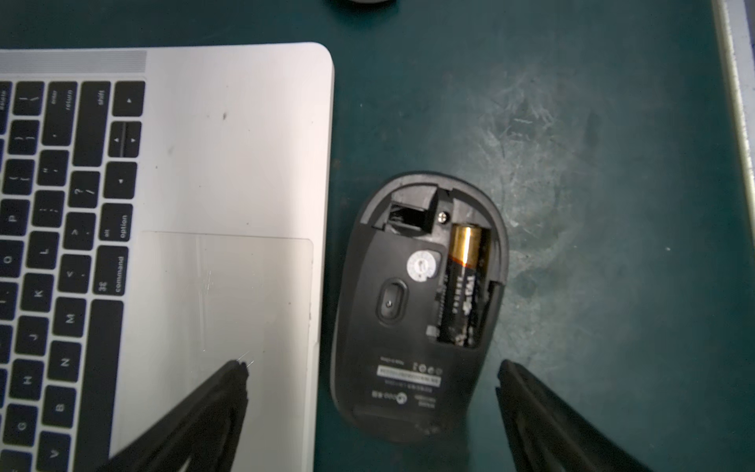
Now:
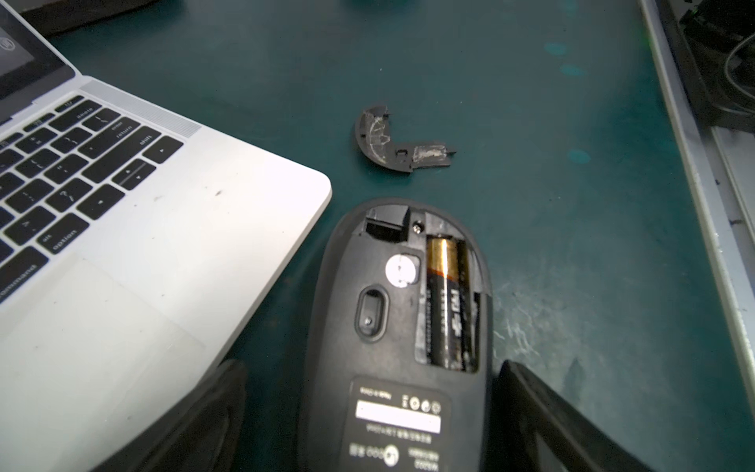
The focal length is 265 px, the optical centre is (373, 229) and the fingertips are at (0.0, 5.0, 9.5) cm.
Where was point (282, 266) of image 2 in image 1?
[328, 154]
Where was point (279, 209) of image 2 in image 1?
[293, 102]
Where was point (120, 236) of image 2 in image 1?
[168, 199]
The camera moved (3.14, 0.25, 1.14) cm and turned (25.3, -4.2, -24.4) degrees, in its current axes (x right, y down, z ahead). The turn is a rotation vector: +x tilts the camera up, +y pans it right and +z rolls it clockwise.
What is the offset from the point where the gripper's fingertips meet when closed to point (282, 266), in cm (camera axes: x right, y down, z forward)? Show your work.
Match in image 1: (328, 154)
Lens distortion: small
Corrected for the turn = (328, 154) rotated by (-25.3, 4.2, 24.4) degrees = (358, 263)
Disparity in x = 358 - 282 = 76 px
Pixels from centre = 358 - 373 = -15 px
Depth = (focal length · move right - pixels from centre · move ahead) / disparity = (265 · 3.14 - (-15) · 1.14) / 76 = (832.1 - (-17.1)) / 76 = 849.2 / 76 = 11.2 cm
Right of the camera = (x - centre x) · depth / focal length = (282 - 373) · 11.2 / 265 = -3.8 cm
Down from the camera = (y - centre y) · depth / focal length = (266 - 229) · 11.2 / 265 = 1.6 cm
Offset = (right, down, depth) - fingertips = (-3.8, 1.6, 11.2) - (0.0, 5.0, 9.5) = (-3.8, -3.4, 1.7) cm
Is that point where the fingertips would close? no
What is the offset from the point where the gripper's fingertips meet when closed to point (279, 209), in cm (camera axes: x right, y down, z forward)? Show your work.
Match in image 1: (293, 102)
Lens distortion: small
Corrected for the turn = (293, 102) rotated by (-25.3, 4.2, 24.4) degrees = (350, 211)
Disparity in x = 350 - 279 = 71 px
Pixels from centre = 350 - 373 = -23 px
Depth = (focal length · move right - pixels from centre · move ahead) / disparity = (265 · 3.14 - (-23) · 1.14) / 71 = (832.1 - (-26.22)) / 71 = 858.32 / 71 = 12.1 cm
Right of the camera = (x - centre x) · depth / focal length = (279 - 373) · 12.1 / 265 = -4.3 cm
Down from the camera = (y - centre y) · depth / focal length = (209 - 229) · 12.1 / 265 = -0.9 cm
Offset = (right, down, depth) - fingertips = (-4.3, -0.9, 12.1) - (0.0, 5.0, 9.5) = (-4.3, -5.9, 2.6) cm
Is that point where the fingertips would close? no
